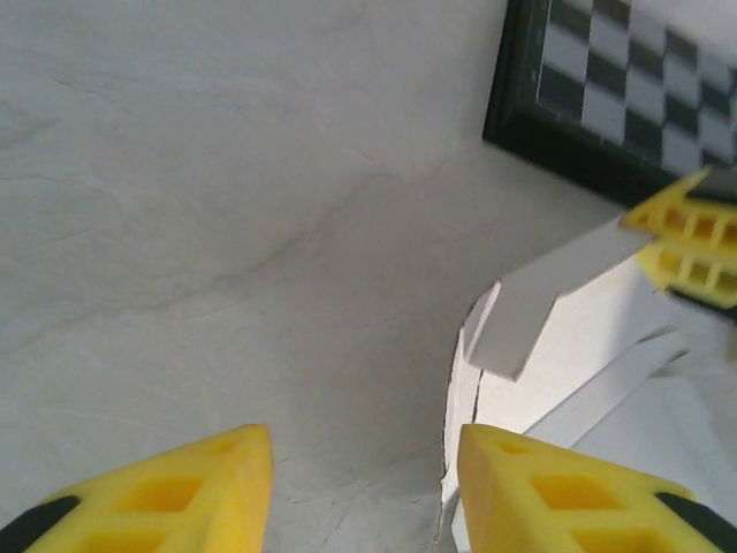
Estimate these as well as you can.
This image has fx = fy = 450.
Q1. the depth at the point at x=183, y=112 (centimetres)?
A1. 28.1 cm or so.

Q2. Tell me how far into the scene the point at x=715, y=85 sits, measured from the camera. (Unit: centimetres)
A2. Estimated at 40.5 cm.

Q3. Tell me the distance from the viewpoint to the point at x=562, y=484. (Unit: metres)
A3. About 0.071 m.

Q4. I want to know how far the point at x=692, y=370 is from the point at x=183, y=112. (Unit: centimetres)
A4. I'd say 42.2 cm.

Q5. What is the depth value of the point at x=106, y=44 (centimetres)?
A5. Depth: 27.8 cm.

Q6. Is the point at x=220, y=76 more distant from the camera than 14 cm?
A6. Yes

